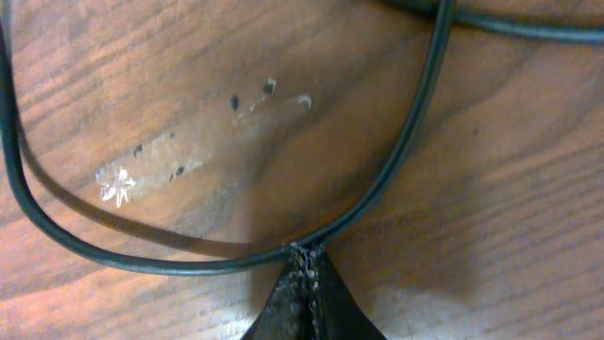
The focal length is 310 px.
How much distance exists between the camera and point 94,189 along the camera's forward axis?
112 millimetres

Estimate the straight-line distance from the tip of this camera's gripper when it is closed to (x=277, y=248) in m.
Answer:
0.012

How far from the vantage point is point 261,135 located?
0.330ft

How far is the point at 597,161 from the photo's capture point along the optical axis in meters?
0.085

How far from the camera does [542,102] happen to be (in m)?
0.087

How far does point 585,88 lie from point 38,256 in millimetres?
192

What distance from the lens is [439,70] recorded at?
0.090 meters

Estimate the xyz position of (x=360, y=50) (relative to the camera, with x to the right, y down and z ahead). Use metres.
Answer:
(0.019, -0.036, 0.094)

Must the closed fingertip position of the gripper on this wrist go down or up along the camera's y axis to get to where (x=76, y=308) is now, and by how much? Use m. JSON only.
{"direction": "down", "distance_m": 0.019}

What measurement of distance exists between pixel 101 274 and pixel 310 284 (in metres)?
0.085

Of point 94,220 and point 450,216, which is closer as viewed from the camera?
point 450,216

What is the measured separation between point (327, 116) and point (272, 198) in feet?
0.105

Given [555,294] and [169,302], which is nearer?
[555,294]

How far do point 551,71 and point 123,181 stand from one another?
0.462 feet

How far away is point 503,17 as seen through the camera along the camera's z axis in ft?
0.285

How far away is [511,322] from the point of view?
9.1 cm

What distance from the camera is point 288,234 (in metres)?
0.101

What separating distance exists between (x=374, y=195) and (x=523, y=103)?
50mm

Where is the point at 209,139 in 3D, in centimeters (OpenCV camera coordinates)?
(-3.0, -1.0, 10.4)

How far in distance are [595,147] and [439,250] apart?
0.168 feet

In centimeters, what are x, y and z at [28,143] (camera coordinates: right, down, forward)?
(-10.3, -1.0, 11.6)

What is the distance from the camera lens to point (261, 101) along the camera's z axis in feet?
0.328

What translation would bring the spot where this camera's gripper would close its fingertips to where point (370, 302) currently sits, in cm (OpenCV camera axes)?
(2.3, 0.8, 0.3)

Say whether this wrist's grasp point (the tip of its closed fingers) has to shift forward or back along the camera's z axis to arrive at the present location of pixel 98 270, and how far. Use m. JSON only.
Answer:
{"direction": "forward", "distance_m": 0.019}

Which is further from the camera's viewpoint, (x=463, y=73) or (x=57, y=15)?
(x=57, y=15)
